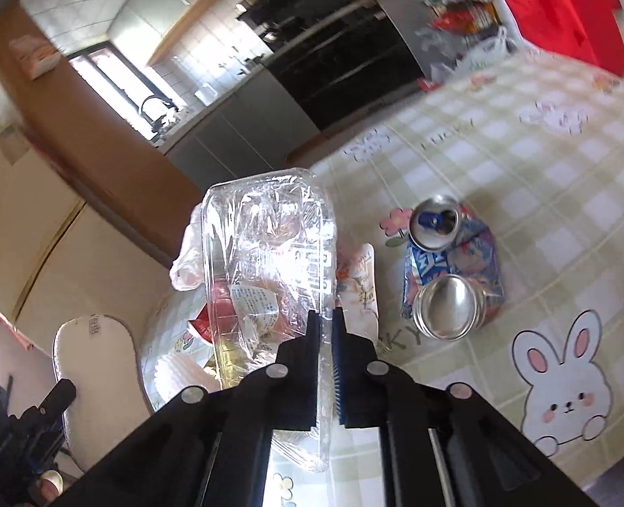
Find the crushed blue can. Give the pixel, then the depth in cm. -> (x=449, y=278), 18 cm
In this image, is point (x=383, y=72) over 100 cm away from the camera? -> Yes
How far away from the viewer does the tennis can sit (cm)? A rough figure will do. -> Not in view
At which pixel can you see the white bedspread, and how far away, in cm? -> Not in this picture
